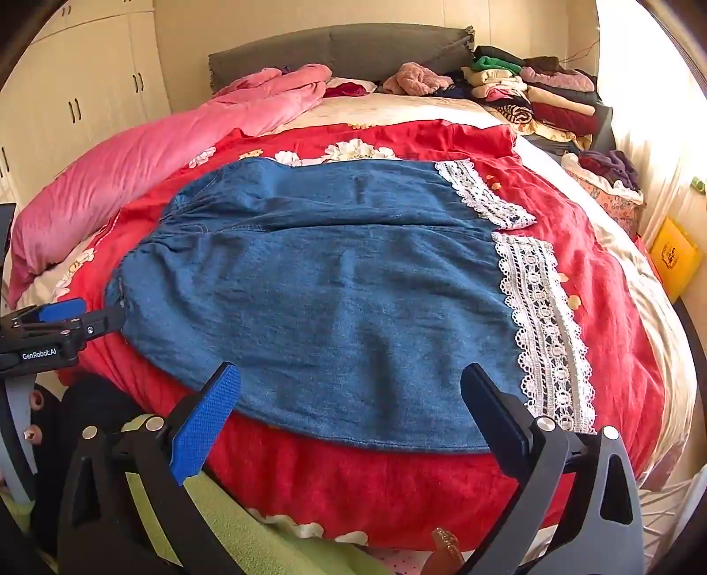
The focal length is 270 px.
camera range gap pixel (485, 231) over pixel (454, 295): 38 mm.
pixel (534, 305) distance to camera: 190 mm.
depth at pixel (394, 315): 201 mm.
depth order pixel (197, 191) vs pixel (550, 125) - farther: Pixel (550, 125).
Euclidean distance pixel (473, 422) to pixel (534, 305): 115 mm.
